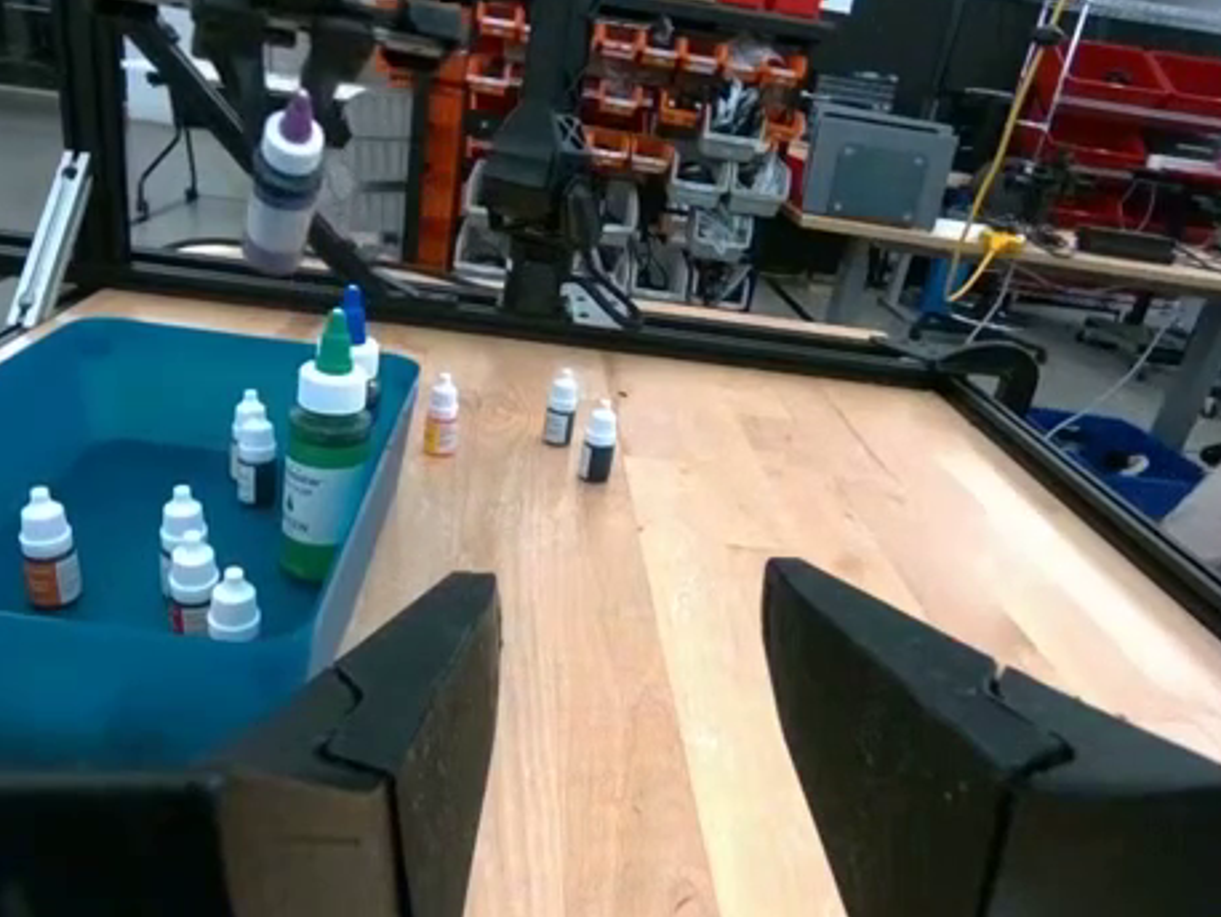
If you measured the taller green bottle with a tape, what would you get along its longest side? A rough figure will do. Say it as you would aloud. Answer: Four inches
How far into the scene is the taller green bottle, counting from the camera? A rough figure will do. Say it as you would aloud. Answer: Fourteen inches
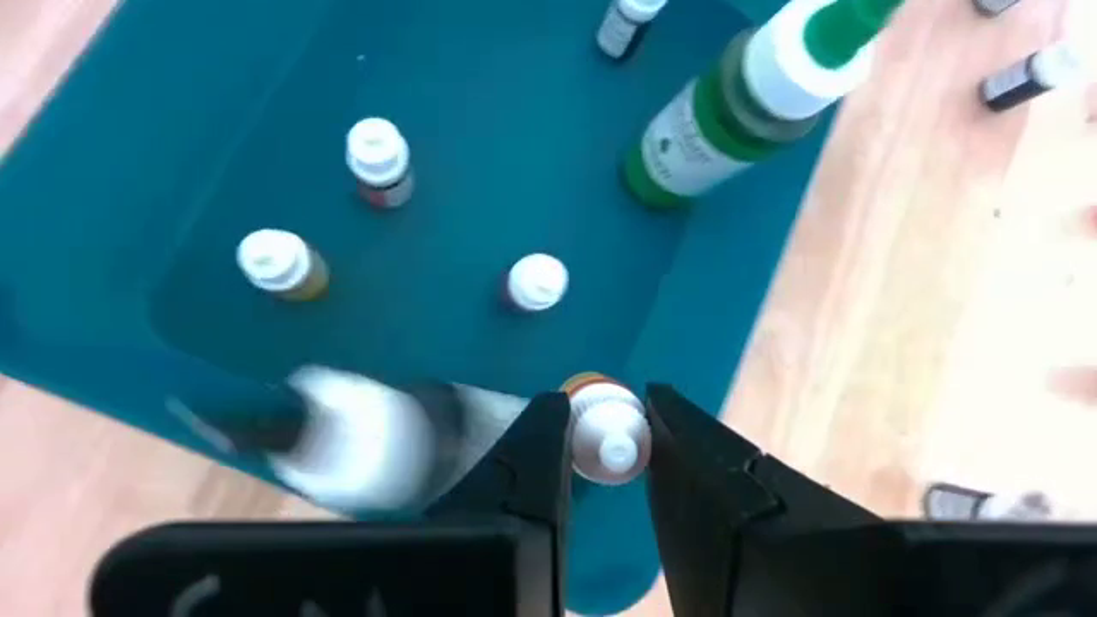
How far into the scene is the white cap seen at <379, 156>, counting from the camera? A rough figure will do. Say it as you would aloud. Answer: Six inches
